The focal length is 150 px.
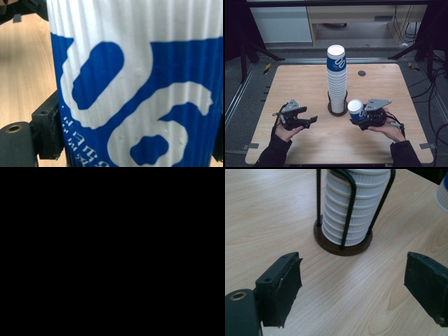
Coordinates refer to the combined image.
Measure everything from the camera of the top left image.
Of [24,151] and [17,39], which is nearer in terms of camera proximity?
[24,151]

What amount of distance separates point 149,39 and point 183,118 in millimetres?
28

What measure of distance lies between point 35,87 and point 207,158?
0.272 m

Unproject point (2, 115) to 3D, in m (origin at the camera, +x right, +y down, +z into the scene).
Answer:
(-0.164, 0.049, 0.234)

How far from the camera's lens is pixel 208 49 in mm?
42

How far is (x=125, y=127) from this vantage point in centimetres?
5.1

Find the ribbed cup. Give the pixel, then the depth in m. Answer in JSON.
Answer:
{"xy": [138, 86], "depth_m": 0.046}

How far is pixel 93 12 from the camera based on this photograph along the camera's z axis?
1.62 inches

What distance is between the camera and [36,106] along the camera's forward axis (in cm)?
24.4

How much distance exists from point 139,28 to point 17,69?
0.322 metres

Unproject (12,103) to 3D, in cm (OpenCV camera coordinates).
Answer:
(-15.7, 3.3, 24.7)

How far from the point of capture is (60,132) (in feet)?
0.244

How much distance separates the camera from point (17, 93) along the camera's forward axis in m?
0.261

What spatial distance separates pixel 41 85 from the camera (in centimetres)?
27.2

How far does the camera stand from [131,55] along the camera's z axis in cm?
4.3

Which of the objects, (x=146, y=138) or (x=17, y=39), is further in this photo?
(x=17, y=39)

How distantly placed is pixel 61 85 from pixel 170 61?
1.56 inches

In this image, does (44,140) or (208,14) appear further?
(44,140)
